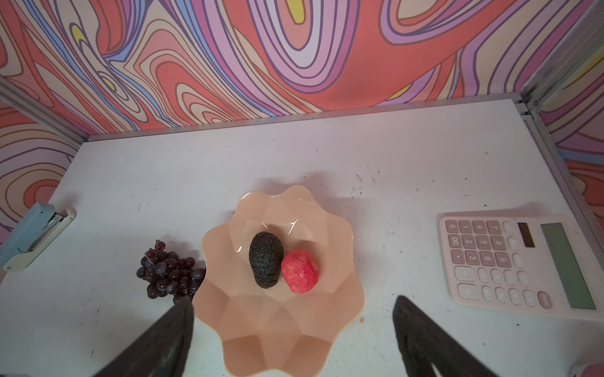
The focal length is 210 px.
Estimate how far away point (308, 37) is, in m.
0.409
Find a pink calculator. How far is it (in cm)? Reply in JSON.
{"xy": [521, 263], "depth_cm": 30.0}
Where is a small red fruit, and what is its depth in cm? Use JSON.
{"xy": [299, 266], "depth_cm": 31.5}
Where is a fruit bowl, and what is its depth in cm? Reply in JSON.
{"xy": [277, 329], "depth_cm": 31.9}
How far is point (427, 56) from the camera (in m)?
0.418
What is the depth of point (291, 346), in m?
0.298
